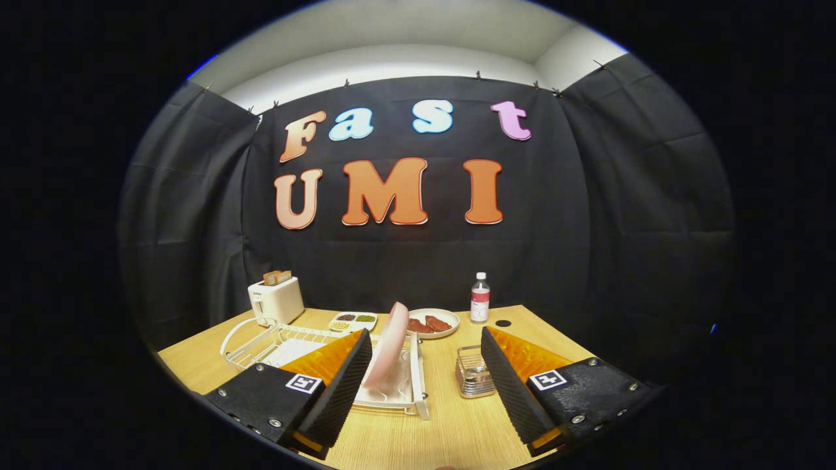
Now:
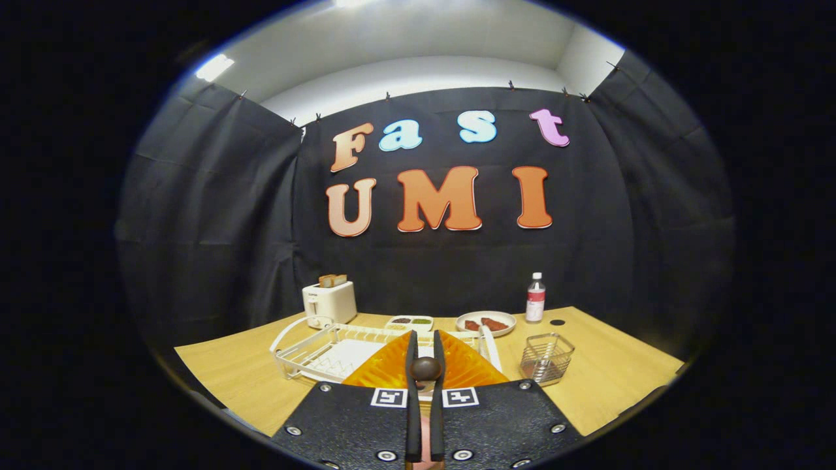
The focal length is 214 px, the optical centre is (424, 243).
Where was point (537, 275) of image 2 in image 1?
[481, 275]
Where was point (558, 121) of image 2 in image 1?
[521, 114]
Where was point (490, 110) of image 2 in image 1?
[450, 100]
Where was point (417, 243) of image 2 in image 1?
[362, 237]
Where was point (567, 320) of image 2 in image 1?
[513, 321]
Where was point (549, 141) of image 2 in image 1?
[508, 135]
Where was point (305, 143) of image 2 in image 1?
[259, 132]
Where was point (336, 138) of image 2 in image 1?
[288, 127]
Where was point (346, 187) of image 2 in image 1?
[293, 177]
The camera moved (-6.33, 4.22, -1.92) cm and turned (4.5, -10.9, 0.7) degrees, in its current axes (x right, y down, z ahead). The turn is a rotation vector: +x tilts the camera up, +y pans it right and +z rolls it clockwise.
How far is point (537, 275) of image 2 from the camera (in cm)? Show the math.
Match in image 1: (481, 275)
Lens distortion: too large to triangulate
Estimated depth: about 60.8 cm
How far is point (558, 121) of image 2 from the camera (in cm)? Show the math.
Match in image 1: (521, 114)
Lens distortion: too large to triangulate
Estimated depth: about 74.7 cm
